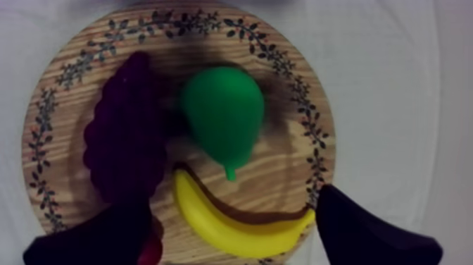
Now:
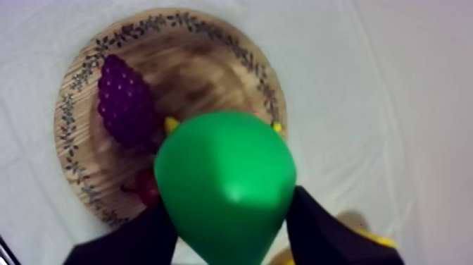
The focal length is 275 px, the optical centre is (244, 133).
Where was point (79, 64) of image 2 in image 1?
[76, 50]
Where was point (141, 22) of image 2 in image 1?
[185, 16]
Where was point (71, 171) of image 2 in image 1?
[36, 190]
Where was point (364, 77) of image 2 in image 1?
[418, 167]
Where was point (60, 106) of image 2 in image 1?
[37, 102]
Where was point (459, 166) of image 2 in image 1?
out of view
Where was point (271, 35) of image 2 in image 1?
[348, 91]
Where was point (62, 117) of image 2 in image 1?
[37, 118]
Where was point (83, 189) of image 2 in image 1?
[47, 215]
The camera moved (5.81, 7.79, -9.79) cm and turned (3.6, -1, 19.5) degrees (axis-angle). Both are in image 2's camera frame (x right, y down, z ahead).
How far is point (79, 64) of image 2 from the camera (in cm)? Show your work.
Match in image 1: (76, 50)
Lens distortion: too large to triangulate
Estimated depth ≈ 28.6 cm
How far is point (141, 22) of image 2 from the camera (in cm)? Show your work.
Match in image 1: (185, 16)
Lens distortion: too large to triangulate
Estimated depth ≈ 30.7 cm
